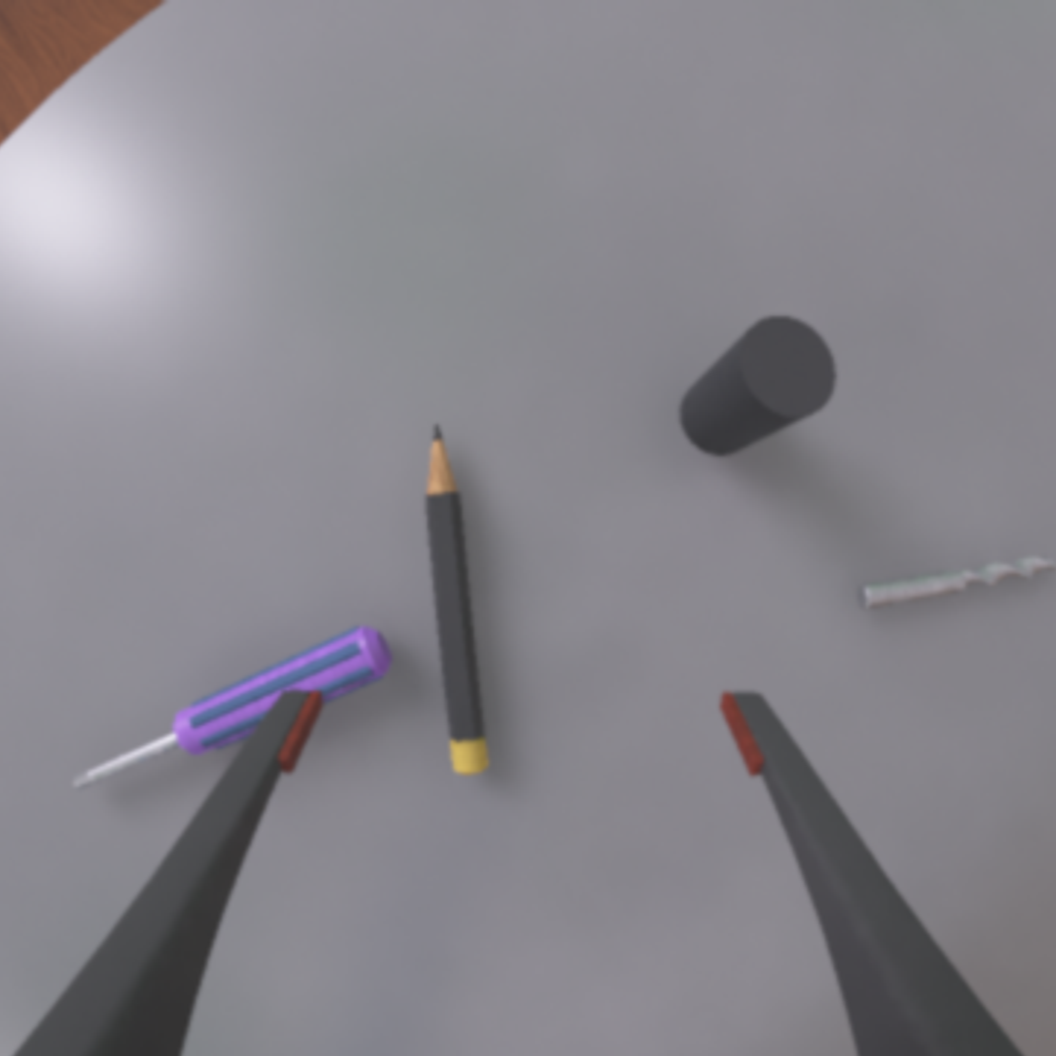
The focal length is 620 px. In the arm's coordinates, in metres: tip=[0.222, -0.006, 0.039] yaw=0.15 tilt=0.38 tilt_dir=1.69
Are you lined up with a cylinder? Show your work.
Cylinder: at (759, 387)
Where the gripper would land: (519, 654)
Gap right in the image ≈ 0.056 m
Gap up in the image ≈ 0.069 m
Image right, in the arm's axes = (cos(yaw), sin(yaw)) = (cos(0.15), sin(0.15)) = (0.989, 0.149)
Image up, in the arm's axes = (-sin(yaw), cos(yaw)) = (-0.149, 0.989)
Move = gap right * image right + gap up * image up = 0.056 * (0.989, 0.149) + 0.069 * (-0.149, 0.989) = (0.045, 0.077) m
New position = tip + move = (0.222, -0.006) + (0.045, 0.077) = (0.267, 0.071) m
Length of the move = sqrt(0.045^2 + 0.077^2) = 0.089 m
Lined up (within 0.02 m)? 0.089 >= 0.02, so no
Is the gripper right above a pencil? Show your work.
Pencil: at (454, 615)
Where the gripper would land: (519, 654)
Gap right in the image ≈ -0.018 m
Gap up in the image ≈ 0.013 m
Image right, in the arm's axes = (cos(yaw), sin(yaw)) = (cos(0.15), sin(0.15)) = (0.989, 0.149)
Image up, in the arm's axes = (-sin(yaw), cos(yaw)) = (-0.149, 0.989)
Move = gap right * image right + gap up * image up = -0.018 * (0.989, 0.149) + 0.013 * (-0.149, 0.989) = (-0.020, 0.010) m
New position = tip + move = (0.222, -0.006) + (-0.020, 0.010) = (0.202, 0.004) m
Length of the move = sqrt((-0.020)^2 + 0.010^2) = 0.022 m
Lined up (within 0.02 m)? 0.022 >= 0.02, so no
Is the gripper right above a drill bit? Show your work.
Drill bit: at (946, 583)
Where the gripper would land: (519, 654)
Gap right in the image ≈ 0.150 m
Gap up in the image ≈ 0.021 m
Image right, in the arm's axes = (cos(yaw), sin(yaw)) = (cos(0.15), sin(0.15)) = (0.989, 0.149)
Image up, in the arm's axes = (-sin(yaw), cos(yaw)) = (-0.149, 0.989)
Move = gap right * image right + gap up * image up = 0.150 * (0.989, 0.149) + 0.021 * (-0.149, 0.989) = (0.145, 0.043) m
New position = tip + move = (0.222, -0.006) + (0.145, 0.043) = (0.367, 0.037) m
Length of the move = sqrt(0.145^2 + 0.043^2) = 0.151 m
Lined up (within 0.02 m)? 0.151 >= 0.02, so no
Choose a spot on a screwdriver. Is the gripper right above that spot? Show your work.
Screwdriver: at (255, 694)
Where the gripper would land: (519, 654)
Gap right in the image ≈ -0.080 m
Gap up in the image ≈ -0.011 m
Image right, in the arm's axes = (cos(yaw), sin(yaw)) = (cos(0.15), sin(0.15)) = (0.989, 0.149)
Image up, in the arm's axes = (-sin(yaw), cos(yaw)) = (-0.149, 0.989)
Move = gap right * image right + gap up * image up = -0.080 * (0.989, 0.149) + (-0.011) * (-0.149, 0.989) = (-0.077, -0.023) m
New position = tip + move = (0.222, -0.006) + (-0.077, -0.023) = (0.145, -0.029) m
Length of the move = sqrt((-0.077)^2 + (-0.023)^2) = 0.080 m
Lined up (within 0.02 m)? 0.080 >= 0.02, so no
